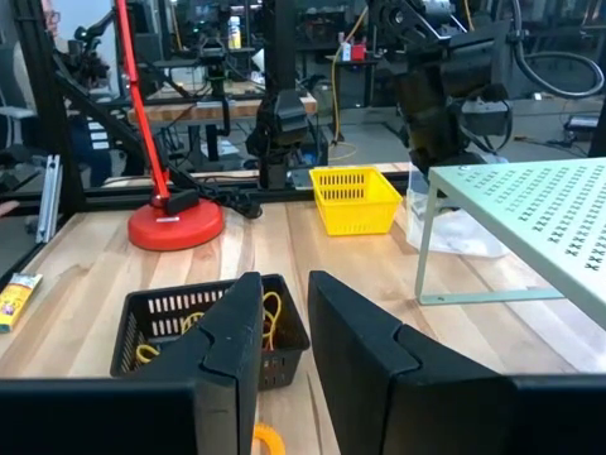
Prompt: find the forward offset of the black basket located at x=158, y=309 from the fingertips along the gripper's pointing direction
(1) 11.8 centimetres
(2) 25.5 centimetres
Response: (2) 25.5 centimetres

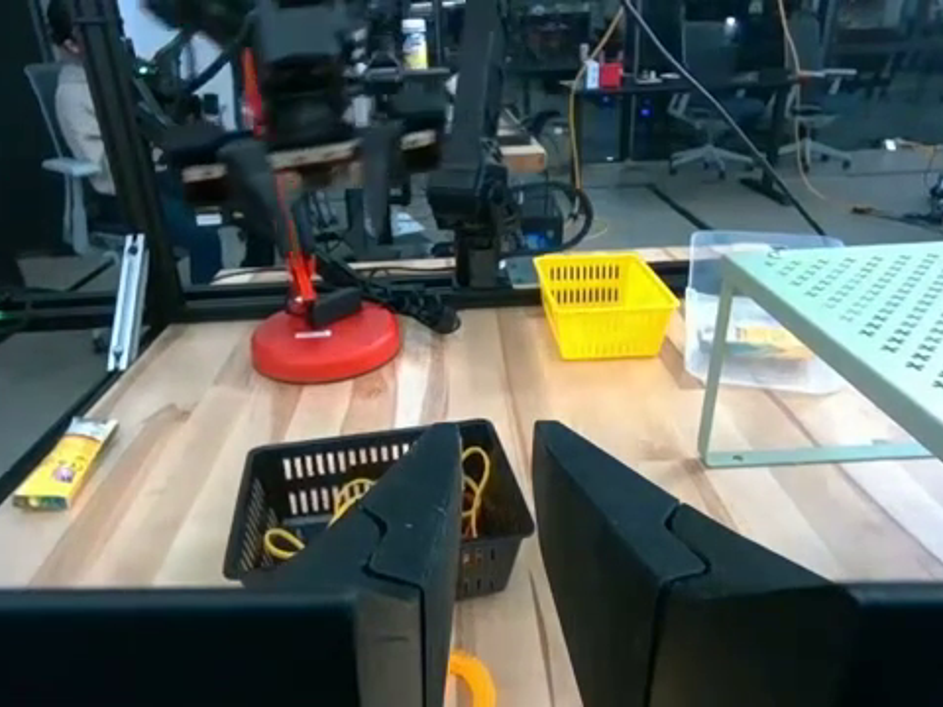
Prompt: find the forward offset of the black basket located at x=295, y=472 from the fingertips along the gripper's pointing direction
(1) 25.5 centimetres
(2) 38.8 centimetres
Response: (1) 25.5 centimetres

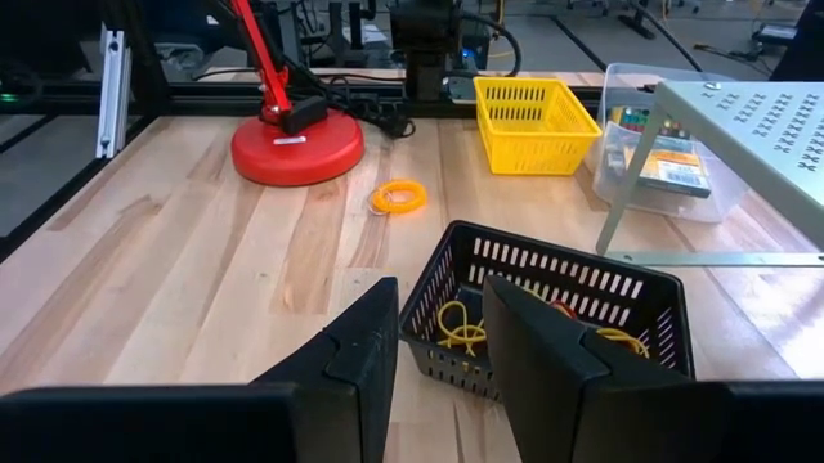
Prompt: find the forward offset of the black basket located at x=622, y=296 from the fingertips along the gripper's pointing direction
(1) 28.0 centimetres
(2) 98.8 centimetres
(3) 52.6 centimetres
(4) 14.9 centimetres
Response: (4) 14.9 centimetres

